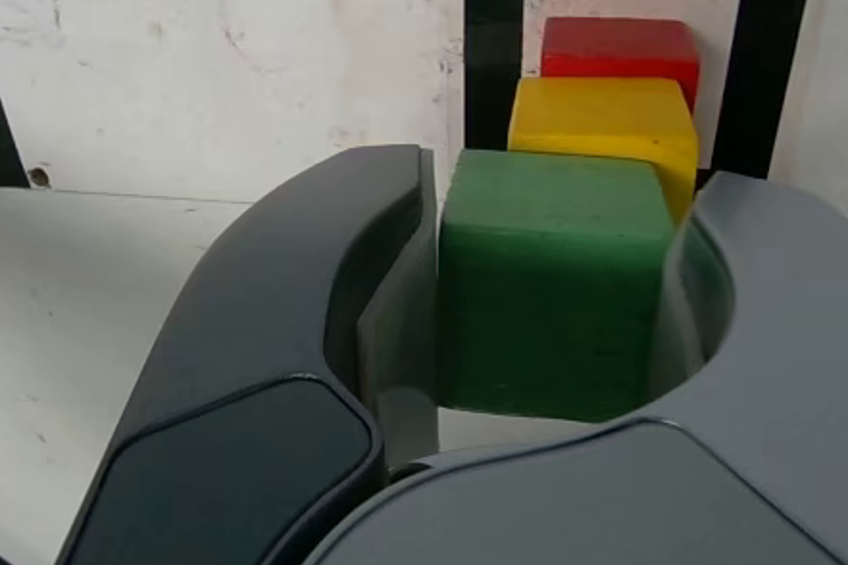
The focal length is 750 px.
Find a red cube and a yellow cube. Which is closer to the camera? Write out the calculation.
Red cube: at (583, 47), depth ≈ 19.9 cm
Yellow cube: at (614, 118), depth ≈ 16.4 cm
Compare the depths: 16.4 < 19.9
Closer: yellow cube
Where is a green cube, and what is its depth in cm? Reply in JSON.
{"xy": [554, 239], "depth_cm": 11.8}
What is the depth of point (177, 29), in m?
0.245
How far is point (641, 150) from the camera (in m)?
0.154
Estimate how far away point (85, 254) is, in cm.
30.1
